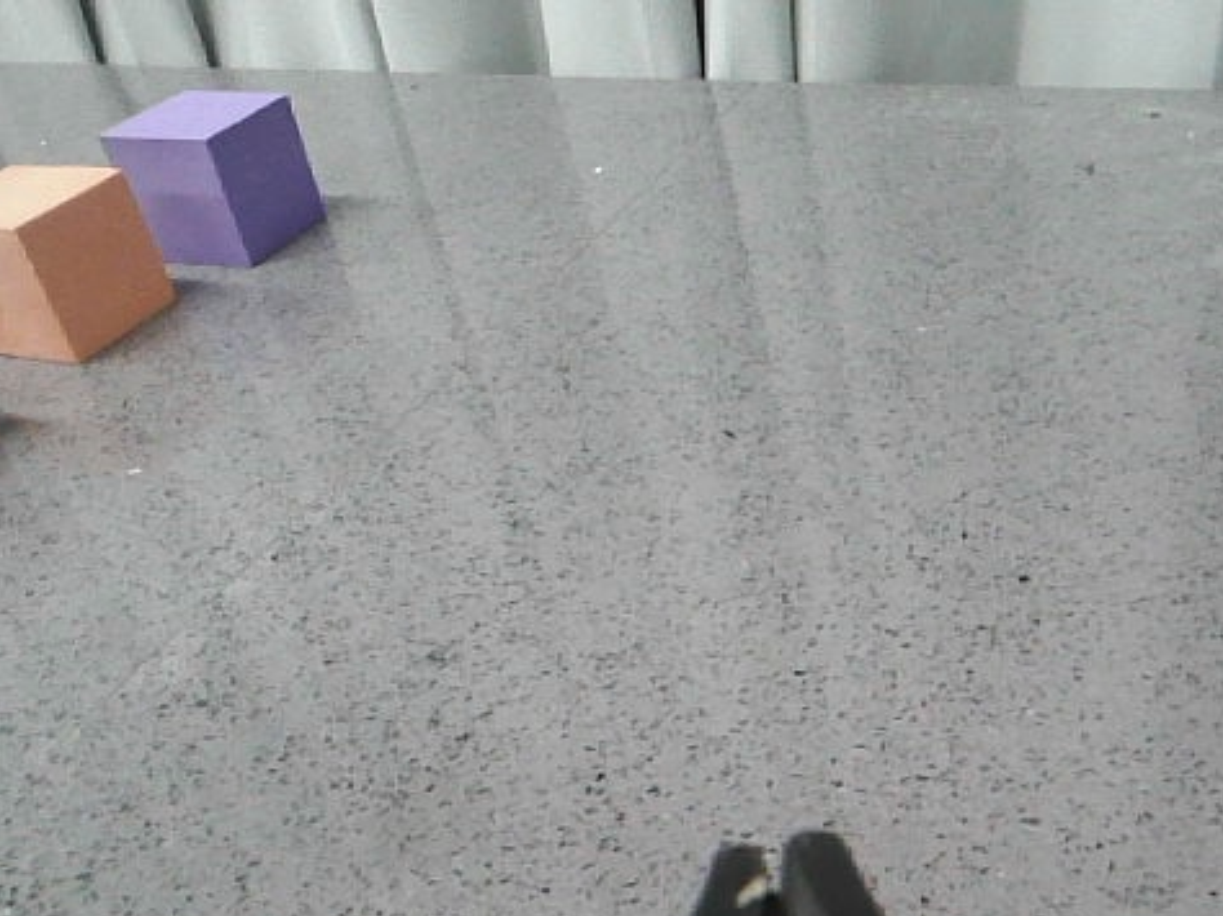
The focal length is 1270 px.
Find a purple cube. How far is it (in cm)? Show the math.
Position in the image: (218, 166)
Edges: (181, 92), (263, 256)
Apparent span = √((263 − 181)² + (256 − 92)²) = 183 px
True span ≈ 8.6 cm
Depth = focal length × true span ÷ apparent span = 1270 × 8.6 ÷ 183 = 59.7 cm
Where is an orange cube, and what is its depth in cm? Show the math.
Position in the image: (63, 272)
Edges: (65, 169), (65, 359)
Apparent span = 359 − 169 = 190 px
True span ≈ 7.8 cm
Depth = focal length × true span ÷ apparent span = 1270 × 7.8 ÷ 190 = 52.1 cm
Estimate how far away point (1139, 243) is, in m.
0.53
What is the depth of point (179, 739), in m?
0.34
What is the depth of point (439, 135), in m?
0.71
